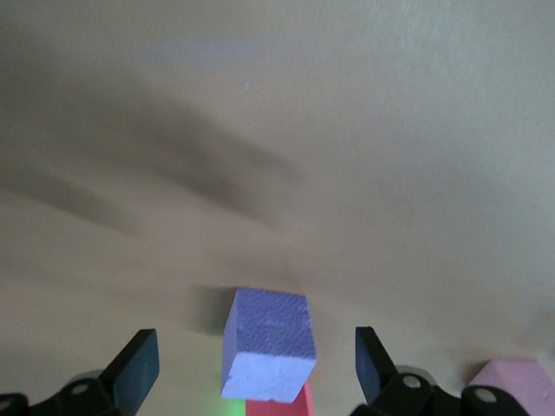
### between the spot at (0, 308) and the spot at (504, 330) which is further from camera
The spot at (504, 330)

### distance camera the spot at (416, 94)
186 millimetres

### Which is the more faraway one, the spot at (127, 403) or the spot at (64, 316)?
The spot at (64, 316)

### how far away is the spot at (426, 104) from the camera in this shot
191 millimetres

### How much is the distance from the spot at (426, 104) to the spot at (0, 308)?
340 millimetres

### what is distance of the spot at (400, 304) to the camera
296 millimetres

